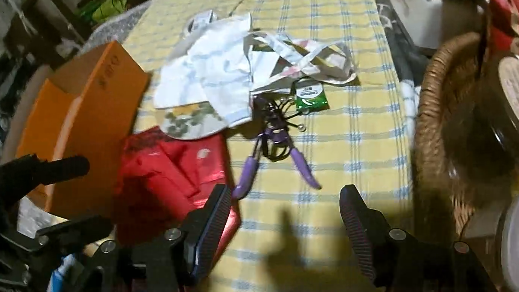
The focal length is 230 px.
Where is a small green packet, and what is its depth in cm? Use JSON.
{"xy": [311, 97], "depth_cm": 25.8}
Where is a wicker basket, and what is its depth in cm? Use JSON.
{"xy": [443, 201], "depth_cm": 12.2}
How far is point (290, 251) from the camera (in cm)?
19.2
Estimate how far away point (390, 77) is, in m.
0.257
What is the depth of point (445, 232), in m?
0.113
